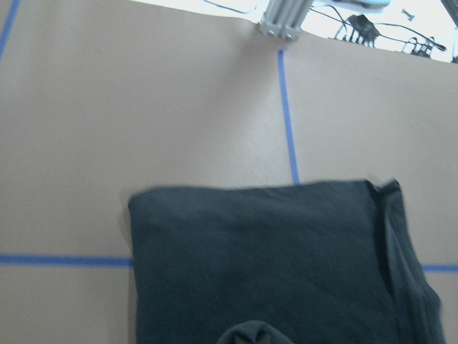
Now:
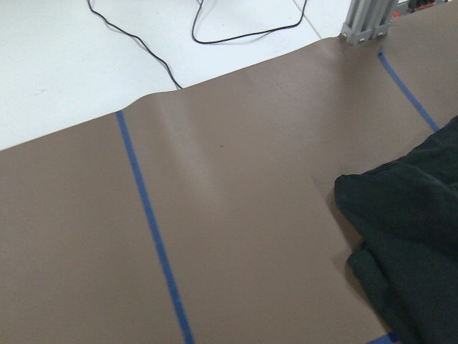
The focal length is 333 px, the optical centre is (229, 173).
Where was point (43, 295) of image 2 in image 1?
out of view
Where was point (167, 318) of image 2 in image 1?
out of view
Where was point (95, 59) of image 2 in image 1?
out of view
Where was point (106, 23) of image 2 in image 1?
out of view
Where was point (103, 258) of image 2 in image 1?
out of view
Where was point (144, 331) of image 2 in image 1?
out of view
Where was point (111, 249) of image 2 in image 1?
out of view
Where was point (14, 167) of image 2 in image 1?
out of view
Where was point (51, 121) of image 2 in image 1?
out of view
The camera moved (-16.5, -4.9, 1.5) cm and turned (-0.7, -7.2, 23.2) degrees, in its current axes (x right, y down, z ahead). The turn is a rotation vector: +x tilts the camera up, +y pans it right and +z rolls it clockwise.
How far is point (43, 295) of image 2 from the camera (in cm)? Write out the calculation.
In image 1: out of view, so can't triangulate
Depth by eye: about 39.0 cm
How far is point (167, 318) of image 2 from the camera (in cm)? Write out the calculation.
In image 1: out of view, so can't triangulate
Depth by eye: about 36.9 cm
